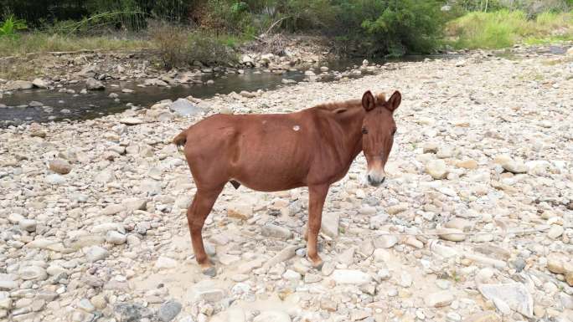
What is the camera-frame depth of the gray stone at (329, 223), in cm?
477.0
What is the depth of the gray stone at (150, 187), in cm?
619.7
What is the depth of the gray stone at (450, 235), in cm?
452.3
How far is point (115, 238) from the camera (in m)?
4.574
